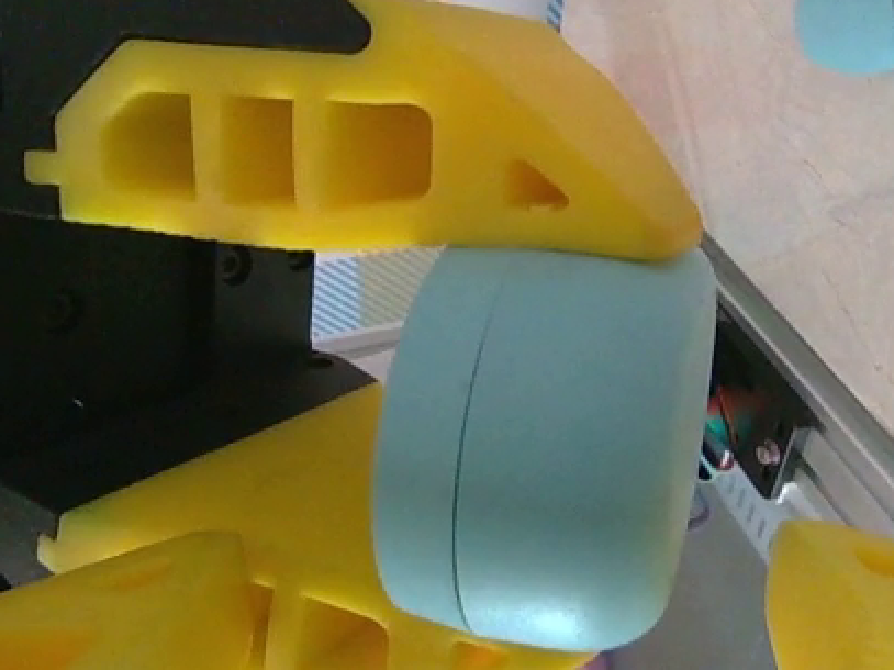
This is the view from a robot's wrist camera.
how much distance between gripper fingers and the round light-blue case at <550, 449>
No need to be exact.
Approximately 3 centimetres
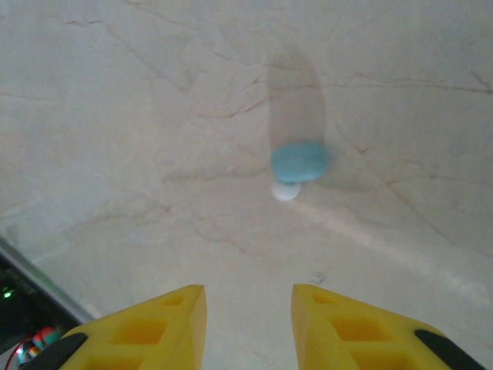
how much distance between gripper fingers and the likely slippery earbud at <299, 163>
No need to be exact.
Approximately 5 centimetres
